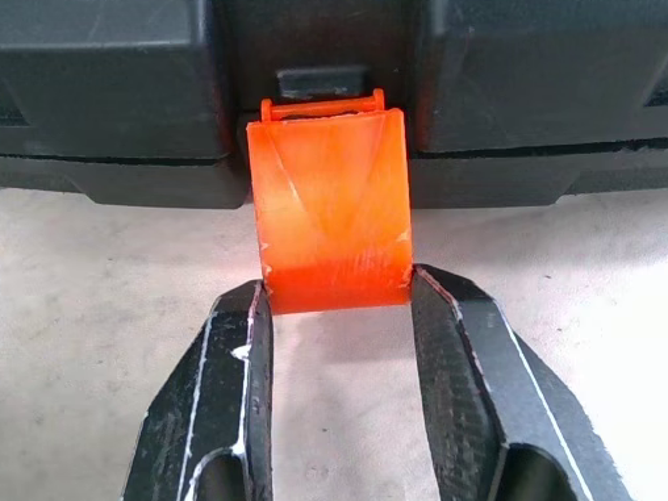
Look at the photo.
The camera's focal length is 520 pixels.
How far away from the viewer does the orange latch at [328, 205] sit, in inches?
3.4 in or so.

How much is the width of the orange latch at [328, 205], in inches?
About 1.0 in, judging by the image.

